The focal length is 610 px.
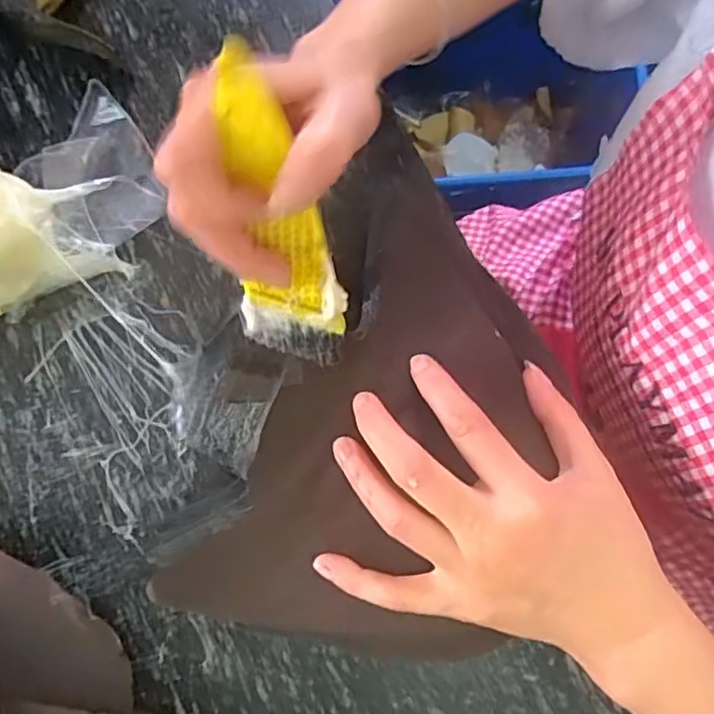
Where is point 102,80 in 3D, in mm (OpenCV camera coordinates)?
(-157, -171, 378)

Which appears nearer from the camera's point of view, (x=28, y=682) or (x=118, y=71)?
(x=28, y=682)

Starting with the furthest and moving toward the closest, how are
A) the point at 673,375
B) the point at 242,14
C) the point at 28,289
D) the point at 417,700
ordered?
the point at 242,14 → the point at 28,289 → the point at 417,700 → the point at 673,375

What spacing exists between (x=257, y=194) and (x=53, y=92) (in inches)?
9.54

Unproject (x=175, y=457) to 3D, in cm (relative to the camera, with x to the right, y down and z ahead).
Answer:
(-10.0, 5.6, 33.9)

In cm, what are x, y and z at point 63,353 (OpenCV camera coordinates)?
(-16.8, -0.2, 35.1)

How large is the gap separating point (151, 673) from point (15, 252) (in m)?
0.234

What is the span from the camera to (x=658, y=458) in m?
0.304

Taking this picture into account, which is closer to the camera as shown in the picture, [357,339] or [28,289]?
[357,339]

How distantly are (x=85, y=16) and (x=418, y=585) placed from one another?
0.398m

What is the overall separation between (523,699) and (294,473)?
16.6 cm

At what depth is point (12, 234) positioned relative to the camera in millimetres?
322

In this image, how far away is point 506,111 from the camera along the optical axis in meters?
0.950

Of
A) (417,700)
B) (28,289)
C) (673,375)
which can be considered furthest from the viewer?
(28,289)

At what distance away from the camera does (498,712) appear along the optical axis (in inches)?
12.19

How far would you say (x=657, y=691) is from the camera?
254mm

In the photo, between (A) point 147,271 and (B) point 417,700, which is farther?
(A) point 147,271

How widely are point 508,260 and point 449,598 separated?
35.7 cm

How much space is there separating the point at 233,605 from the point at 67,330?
0.185 metres

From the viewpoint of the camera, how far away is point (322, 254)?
0.257m

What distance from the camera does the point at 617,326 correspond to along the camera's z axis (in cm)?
30.5

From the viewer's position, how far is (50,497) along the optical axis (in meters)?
0.337

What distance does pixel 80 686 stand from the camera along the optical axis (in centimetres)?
29.5
